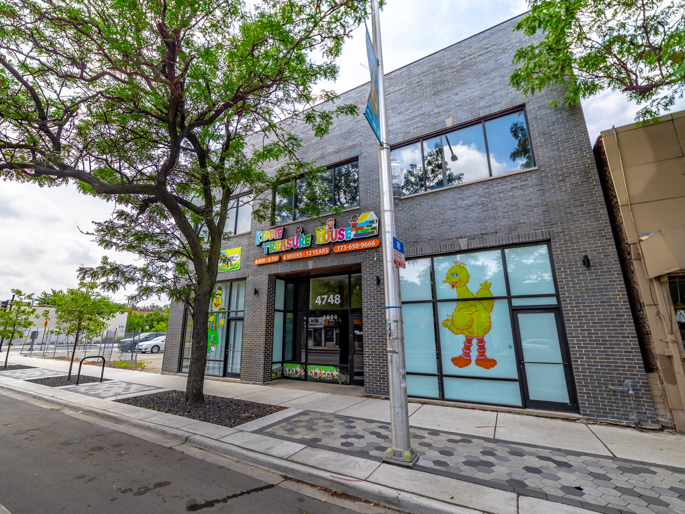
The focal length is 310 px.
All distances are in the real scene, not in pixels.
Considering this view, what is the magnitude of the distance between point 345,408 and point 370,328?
246cm

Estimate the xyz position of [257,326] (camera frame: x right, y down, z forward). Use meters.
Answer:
(-3.35, 2.70, 11.99)

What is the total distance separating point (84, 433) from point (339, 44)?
10623mm

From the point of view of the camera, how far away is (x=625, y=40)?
736 centimetres

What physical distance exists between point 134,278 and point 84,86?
17.0 ft

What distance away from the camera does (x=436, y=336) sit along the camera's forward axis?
865 cm

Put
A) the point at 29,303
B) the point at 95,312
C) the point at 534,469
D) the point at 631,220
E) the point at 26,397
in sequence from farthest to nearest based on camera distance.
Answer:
1. the point at 29,303
2. the point at 95,312
3. the point at 26,397
4. the point at 631,220
5. the point at 534,469

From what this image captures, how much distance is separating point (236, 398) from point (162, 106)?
837 centimetres

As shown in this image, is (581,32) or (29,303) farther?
(29,303)

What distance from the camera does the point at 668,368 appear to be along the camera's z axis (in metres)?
6.29

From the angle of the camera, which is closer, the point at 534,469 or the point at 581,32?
the point at 534,469

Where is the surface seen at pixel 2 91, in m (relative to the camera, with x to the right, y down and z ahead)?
(-8.24, -4.00, 7.24)

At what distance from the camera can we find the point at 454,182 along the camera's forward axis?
30.3ft

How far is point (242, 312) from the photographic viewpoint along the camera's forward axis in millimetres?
12998

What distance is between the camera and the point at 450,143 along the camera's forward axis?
9.63 m

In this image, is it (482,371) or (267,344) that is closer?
(482,371)

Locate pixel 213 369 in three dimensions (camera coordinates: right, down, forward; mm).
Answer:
(-5553, 4837, 13172)

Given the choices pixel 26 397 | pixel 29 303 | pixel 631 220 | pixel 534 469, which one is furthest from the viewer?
pixel 29 303

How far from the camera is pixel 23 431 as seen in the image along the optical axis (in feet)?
20.5

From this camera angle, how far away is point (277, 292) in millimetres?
12552

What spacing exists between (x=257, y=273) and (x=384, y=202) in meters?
8.41

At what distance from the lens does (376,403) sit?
846 centimetres

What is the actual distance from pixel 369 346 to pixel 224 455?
507cm
